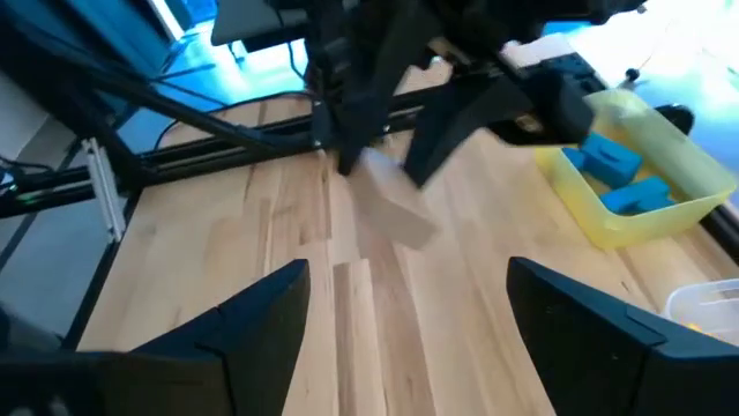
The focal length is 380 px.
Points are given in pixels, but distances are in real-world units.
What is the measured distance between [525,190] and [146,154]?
0.60 metres

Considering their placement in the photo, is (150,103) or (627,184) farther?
(150,103)

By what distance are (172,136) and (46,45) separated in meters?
0.26

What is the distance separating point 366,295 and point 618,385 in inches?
14.45

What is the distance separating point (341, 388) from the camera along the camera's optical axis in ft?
1.18

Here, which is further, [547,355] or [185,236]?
[185,236]

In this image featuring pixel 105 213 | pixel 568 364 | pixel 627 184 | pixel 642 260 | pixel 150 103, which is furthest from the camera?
pixel 105 213

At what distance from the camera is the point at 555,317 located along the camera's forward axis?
3.21 inches

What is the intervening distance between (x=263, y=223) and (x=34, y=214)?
1.434 feet

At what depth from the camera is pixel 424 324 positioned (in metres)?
0.39

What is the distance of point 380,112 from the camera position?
0.17 metres

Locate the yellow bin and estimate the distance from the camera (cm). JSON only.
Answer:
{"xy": [681, 162], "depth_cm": 40.9}

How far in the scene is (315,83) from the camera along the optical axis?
0.53m

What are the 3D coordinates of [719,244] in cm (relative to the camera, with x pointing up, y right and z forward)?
(-3.7, 35.9, 38.7)

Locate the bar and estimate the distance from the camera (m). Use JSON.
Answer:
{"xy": [393, 214], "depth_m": 0.184}

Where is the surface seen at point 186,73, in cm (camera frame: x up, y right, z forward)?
(103.6, -144.2, 283.5)

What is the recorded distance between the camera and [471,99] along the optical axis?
0.18 m

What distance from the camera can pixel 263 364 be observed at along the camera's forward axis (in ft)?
0.24

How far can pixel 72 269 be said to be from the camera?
52.6cm
